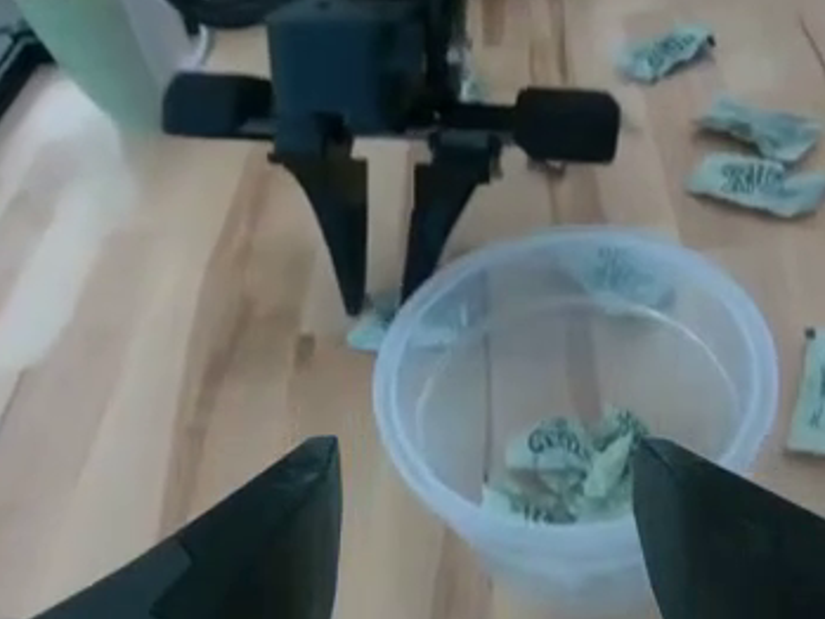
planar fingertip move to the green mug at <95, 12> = Left: 0.199 m, then up: 0.083 m.
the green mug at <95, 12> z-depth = 0.438 m.
